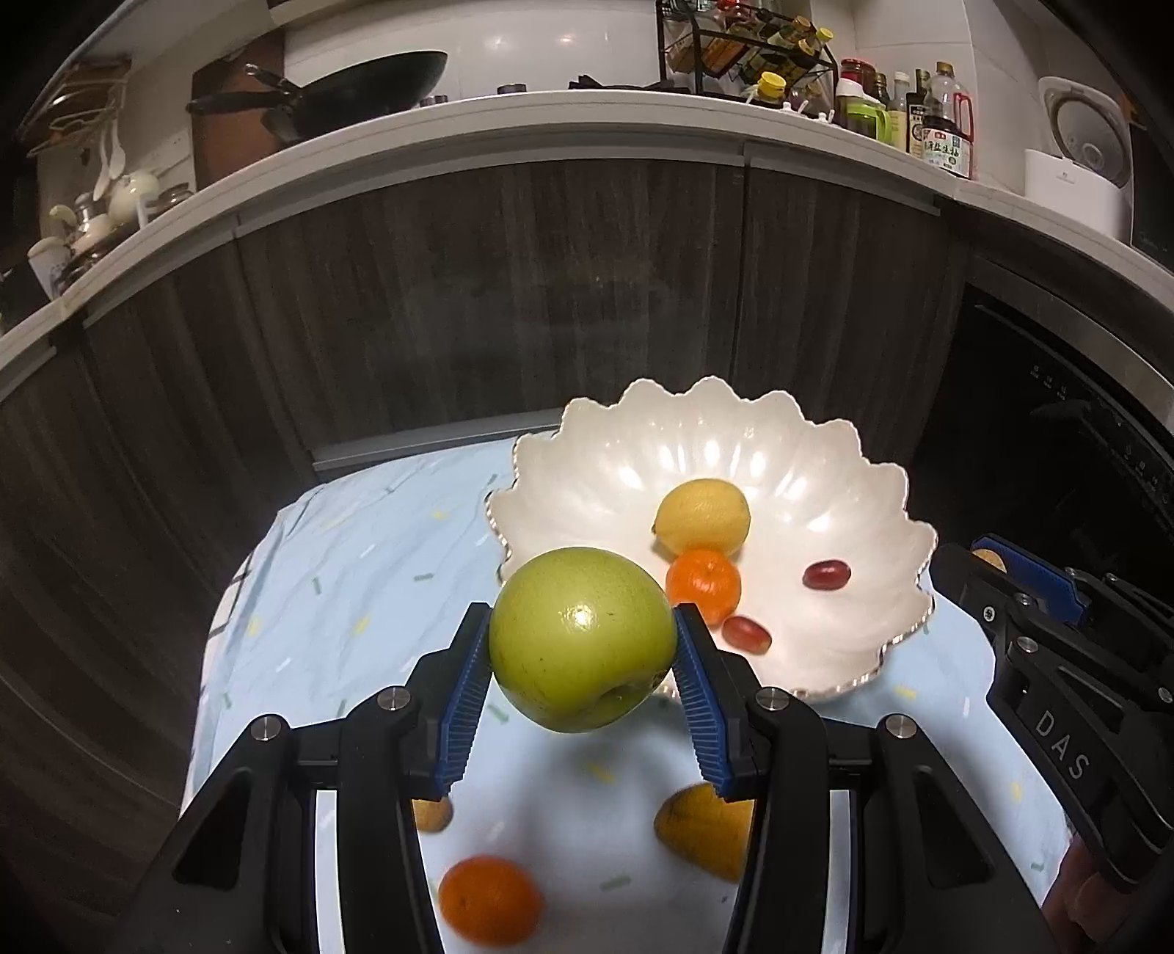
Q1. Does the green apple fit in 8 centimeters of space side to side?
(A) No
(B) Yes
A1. (B)

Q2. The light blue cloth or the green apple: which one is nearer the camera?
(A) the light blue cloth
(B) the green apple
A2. (B)

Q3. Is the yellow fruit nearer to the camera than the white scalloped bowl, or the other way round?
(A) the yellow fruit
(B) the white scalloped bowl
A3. (A)

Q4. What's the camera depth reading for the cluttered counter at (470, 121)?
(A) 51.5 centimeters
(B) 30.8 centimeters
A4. (B)

